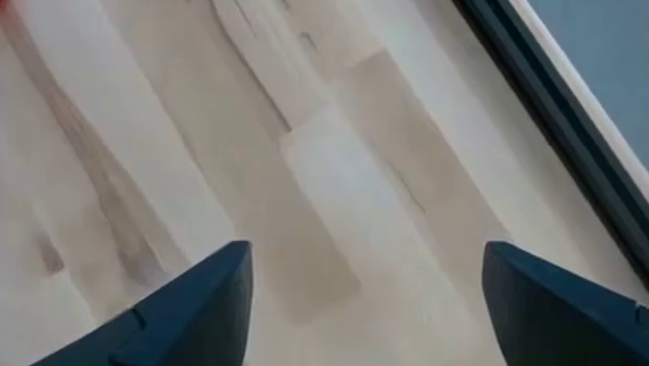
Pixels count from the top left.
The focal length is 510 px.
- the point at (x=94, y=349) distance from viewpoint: 6.2 centimetres
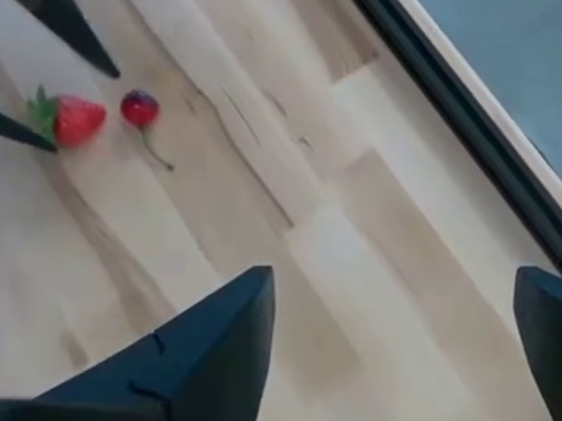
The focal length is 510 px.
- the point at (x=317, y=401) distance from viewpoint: 31.2 centimetres
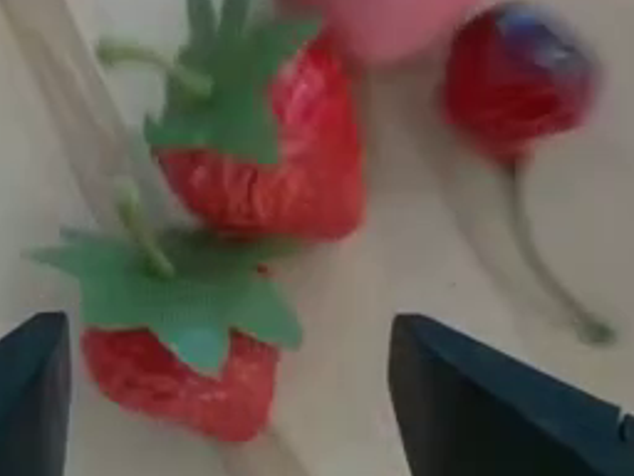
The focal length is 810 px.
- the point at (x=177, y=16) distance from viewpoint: 14.2 centimetres
